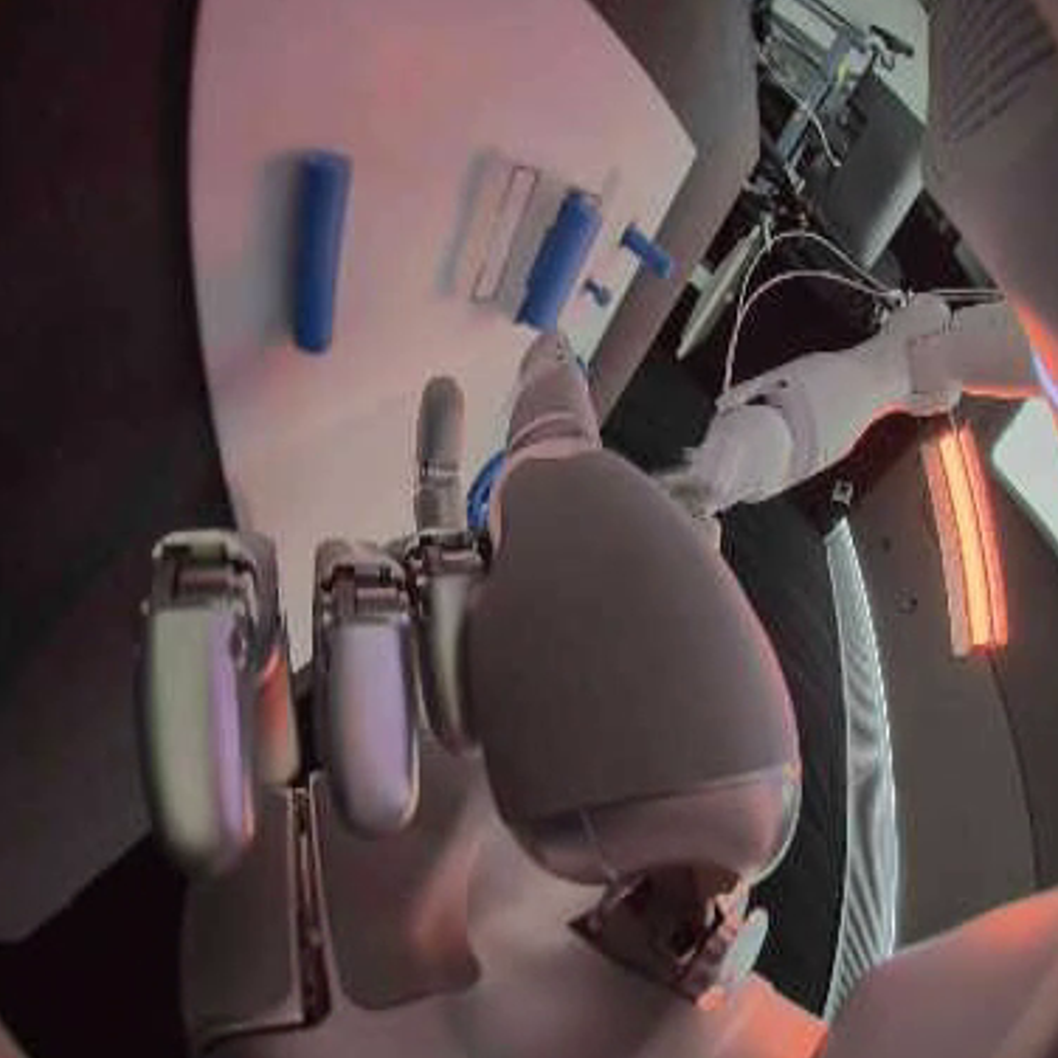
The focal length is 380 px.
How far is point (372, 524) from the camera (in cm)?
23.6
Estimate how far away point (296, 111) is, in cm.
6.9
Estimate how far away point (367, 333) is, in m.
0.142
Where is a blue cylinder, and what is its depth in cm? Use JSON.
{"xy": [322, 192], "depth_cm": 7.8}
